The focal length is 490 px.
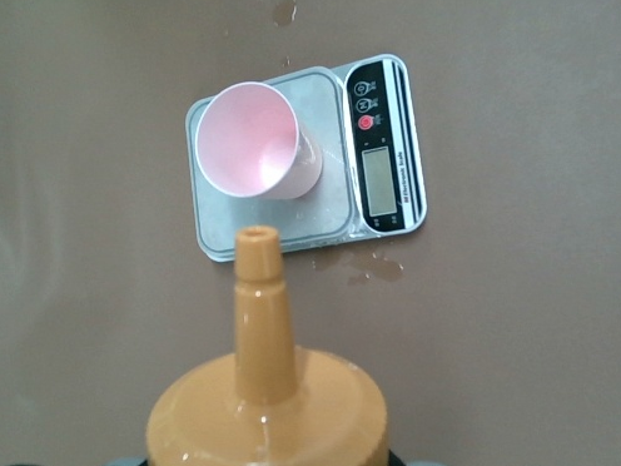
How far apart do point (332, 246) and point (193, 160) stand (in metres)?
0.146

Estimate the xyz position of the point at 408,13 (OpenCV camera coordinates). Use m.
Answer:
(0.083, -0.185, 0.415)

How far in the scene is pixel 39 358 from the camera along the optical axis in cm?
53.2

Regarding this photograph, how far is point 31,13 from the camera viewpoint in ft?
1.881

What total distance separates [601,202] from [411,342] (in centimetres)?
17.9

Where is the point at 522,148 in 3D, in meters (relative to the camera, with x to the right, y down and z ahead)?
(0.165, -0.066, 0.376)

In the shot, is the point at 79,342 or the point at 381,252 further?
the point at 79,342

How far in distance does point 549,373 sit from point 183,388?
33.0 cm

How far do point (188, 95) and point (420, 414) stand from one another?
1.205 feet

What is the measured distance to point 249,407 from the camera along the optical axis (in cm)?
10.2

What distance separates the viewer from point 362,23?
42.9 cm

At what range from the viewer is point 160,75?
1.648ft

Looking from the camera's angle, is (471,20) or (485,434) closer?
(485,434)

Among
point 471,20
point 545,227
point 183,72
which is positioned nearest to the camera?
point 545,227

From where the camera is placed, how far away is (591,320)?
34.9 centimetres

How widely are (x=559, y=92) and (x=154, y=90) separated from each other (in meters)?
0.375

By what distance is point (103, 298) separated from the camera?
1.662ft

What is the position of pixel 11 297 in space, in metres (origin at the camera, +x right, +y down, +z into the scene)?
(-0.341, 0.074, 0.552)

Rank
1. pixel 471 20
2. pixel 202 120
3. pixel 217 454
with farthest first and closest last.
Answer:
pixel 471 20 → pixel 202 120 → pixel 217 454

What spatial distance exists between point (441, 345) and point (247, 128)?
22.9cm

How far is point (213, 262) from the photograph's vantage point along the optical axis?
0.464m

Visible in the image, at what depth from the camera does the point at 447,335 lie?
384 millimetres

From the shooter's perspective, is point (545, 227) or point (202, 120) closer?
point (202, 120)
